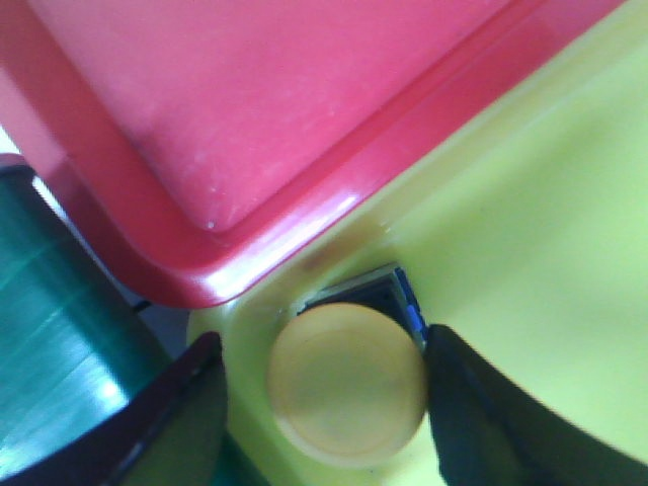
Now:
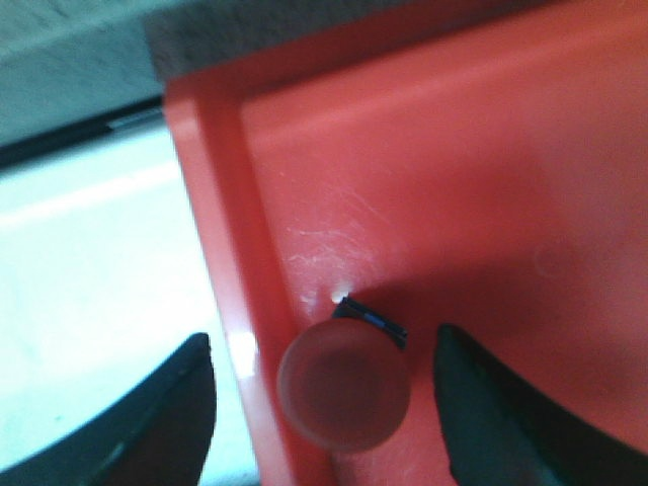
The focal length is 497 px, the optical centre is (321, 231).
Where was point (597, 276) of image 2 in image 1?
out of view
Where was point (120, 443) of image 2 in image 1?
on the gripper
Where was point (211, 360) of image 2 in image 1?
on the gripper
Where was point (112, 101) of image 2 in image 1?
out of view
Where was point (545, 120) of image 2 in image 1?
out of view
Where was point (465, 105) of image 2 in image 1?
out of view
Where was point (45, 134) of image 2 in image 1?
out of view
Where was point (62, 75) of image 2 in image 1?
out of view
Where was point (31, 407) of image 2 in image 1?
out of view
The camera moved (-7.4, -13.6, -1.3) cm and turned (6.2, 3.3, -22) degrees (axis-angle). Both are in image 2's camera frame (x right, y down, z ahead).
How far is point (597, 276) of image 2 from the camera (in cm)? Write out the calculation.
Match in image 1: out of view, so can't triangulate
Depth by eye ≈ 20.6 cm
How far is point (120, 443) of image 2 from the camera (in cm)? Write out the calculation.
Match in image 1: it moves with the camera, so can't triangulate
Depth by eye ≈ 7.1 cm
